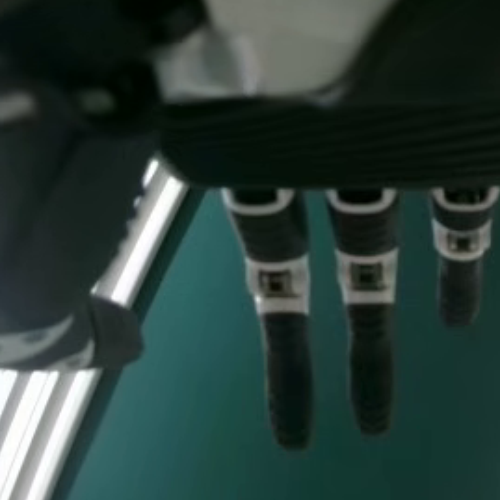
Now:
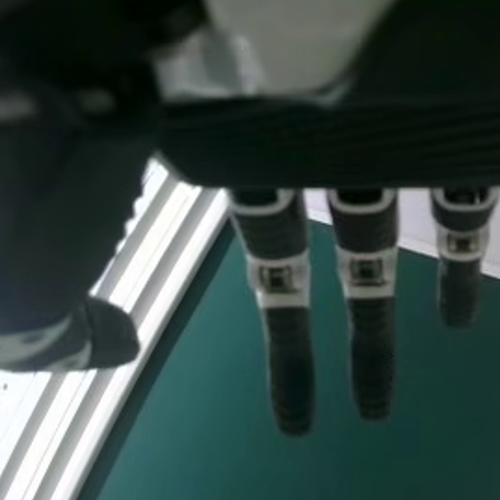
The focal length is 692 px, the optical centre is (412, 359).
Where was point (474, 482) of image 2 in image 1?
[481, 385]
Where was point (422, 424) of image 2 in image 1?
[424, 329]
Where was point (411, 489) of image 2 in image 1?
[416, 397]
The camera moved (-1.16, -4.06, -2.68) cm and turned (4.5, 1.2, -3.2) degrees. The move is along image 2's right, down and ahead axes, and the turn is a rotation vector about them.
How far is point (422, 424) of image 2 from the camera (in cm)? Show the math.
In image 1: (424, 329)
Lens distortion: small
With the camera's turn undone = (424, 329) rotated by (-4.5, -1.2, 3.2) degrees = (410, 384)
Parallax in y = 384 - 424 = -40 px
Pixels from centre = 384 - 359 = 25 px
Depth = (focal length · move down - pixels from centre · move ahead) / parallax = (692 · (-4.06) - 25 · (-2.68)) / (-40) = (-2809.52 - (-67)) / (-40) = -2742.52 / (-40) = 68.6 cm
